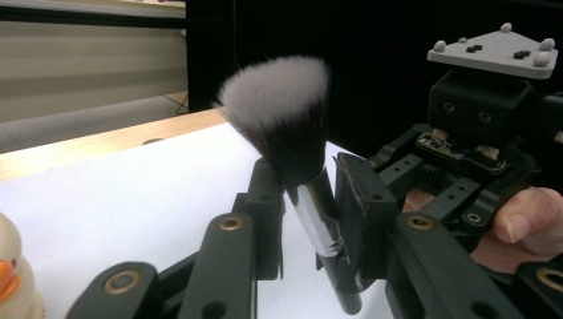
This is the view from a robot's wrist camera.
(1) Let me know whether point <376, 219> is farther from the camera than 2 inches. (Y/N)
Solution: Y.
(2) Tell me how far into the scene point <290, 85> sits, measured from the camera.
Solution: The camera sees point <290, 85> at a depth of 3.0 inches.
(3) What's the difference between how far point <80, 117> is and how far point <505, 129> is from the camera?
Solution: From the viewpoint, point <80, 117> is farther than point <505, 129> by approximately 55.7 inches.
(4) Hey, which is nearer the camera, point <416, 174> or point <130, 52>?
Solution: Out of point <416, 174> and point <130, 52>, closest to the camera is point <416, 174>.
(5) Point <518, 104> and point <80, 117>: distance?
Solution: The real-world distance between point <518, 104> and point <80, 117> is approximately 74.1 inches.
(6) What's the distance from my viewpoint to point <518, 104>?
Solution: The camera is separated from point <518, 104> by 5.6 inches.
(7) Length of the straight line joining point <505, 129> and point <130, 52>?
Solution: The vector from point <505, 129> to point <130, 52> has a length of 65.9 inches.
